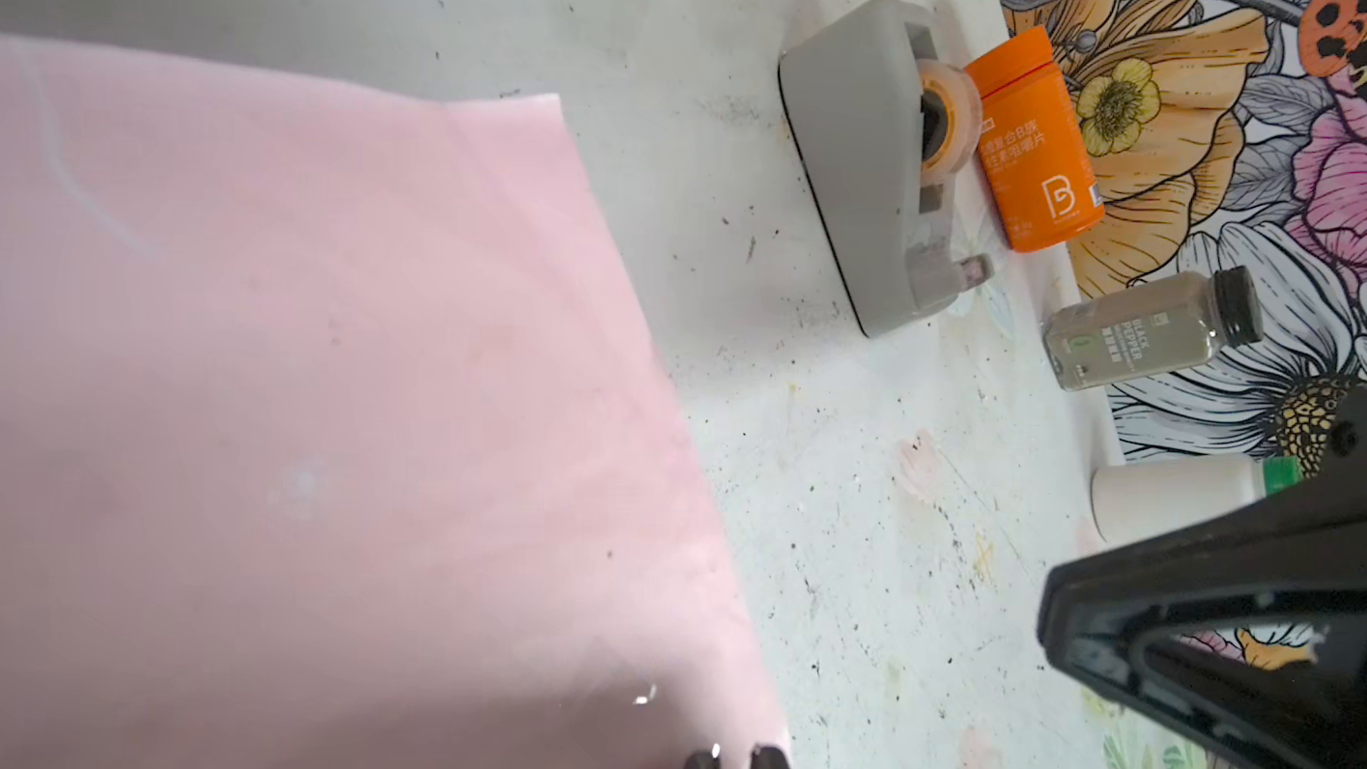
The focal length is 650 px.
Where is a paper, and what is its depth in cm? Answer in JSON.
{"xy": [280, 565], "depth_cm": 6.5}
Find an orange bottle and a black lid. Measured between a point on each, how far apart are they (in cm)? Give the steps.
Orange bottle: at (1040, 174), depth ≈ 37.3 cm
Black lid: at (1239, 315), depth ≈ 36.1 cm
Difference in the image plane ≈ 13.0 cm
Depth difference = 37.3 - 36.1 = 1.2 cm
Straight-line distance = √(difference in the image plane² + depth difference²) = √(13.0² + 1.2²) = 13.1 cm
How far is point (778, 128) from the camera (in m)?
0.27
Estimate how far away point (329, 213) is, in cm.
7.8
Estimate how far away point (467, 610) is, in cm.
7.6
